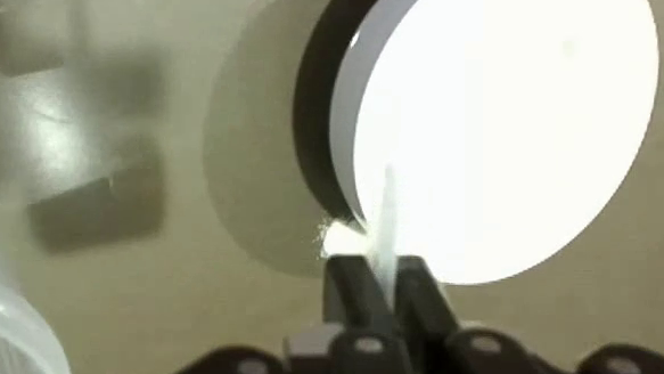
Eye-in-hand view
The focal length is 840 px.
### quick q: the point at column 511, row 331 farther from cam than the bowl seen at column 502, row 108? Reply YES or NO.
YES

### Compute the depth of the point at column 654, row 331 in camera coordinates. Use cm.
61.9 cm

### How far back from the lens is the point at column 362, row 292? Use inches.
6.0 in

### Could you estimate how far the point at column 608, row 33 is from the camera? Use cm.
40.2 cm

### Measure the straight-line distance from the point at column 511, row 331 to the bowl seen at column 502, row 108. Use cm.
20.4 cm

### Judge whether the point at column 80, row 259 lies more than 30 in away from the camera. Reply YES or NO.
NO

